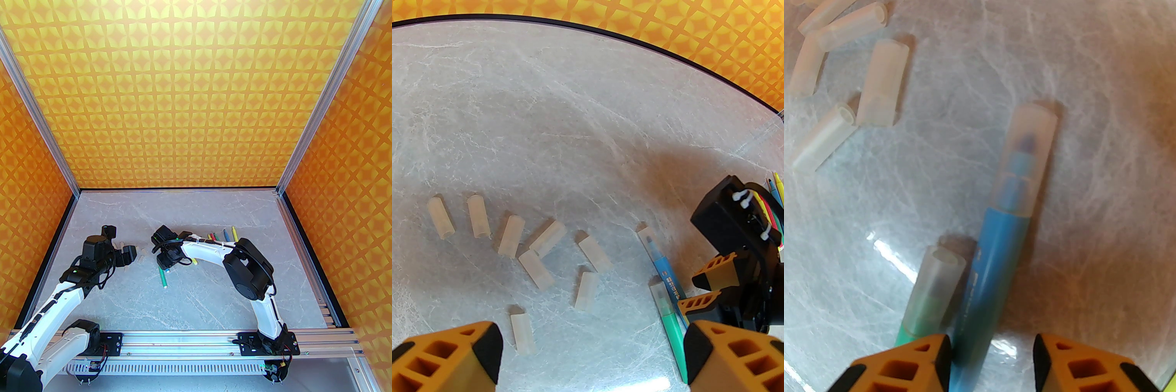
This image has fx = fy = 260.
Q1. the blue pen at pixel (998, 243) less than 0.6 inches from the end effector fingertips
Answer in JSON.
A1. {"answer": false}

